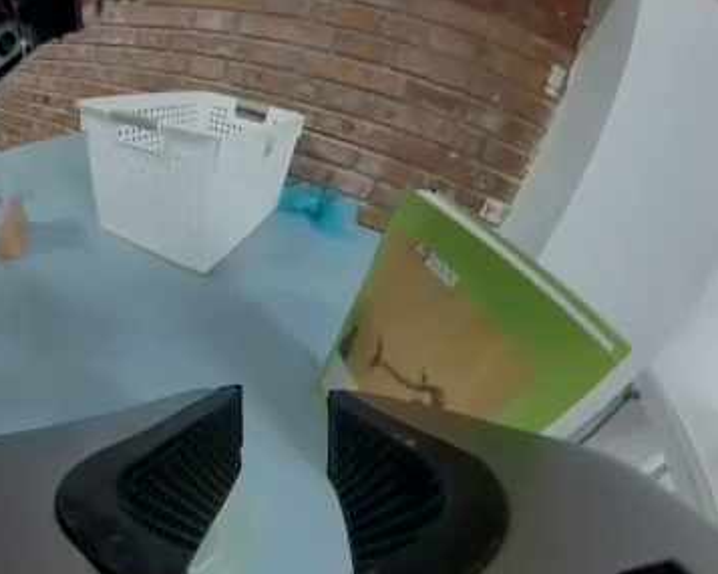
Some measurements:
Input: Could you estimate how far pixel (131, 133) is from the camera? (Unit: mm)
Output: 260 millimetres.
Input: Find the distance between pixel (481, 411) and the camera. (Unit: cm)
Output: 16.6 centimetres.
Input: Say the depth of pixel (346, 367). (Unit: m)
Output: 0.278 metres.
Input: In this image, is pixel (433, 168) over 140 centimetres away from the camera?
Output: No.
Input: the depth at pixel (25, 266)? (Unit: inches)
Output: 10.0 inches.
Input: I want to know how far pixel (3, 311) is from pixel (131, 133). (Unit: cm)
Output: 26.8 centimetres.
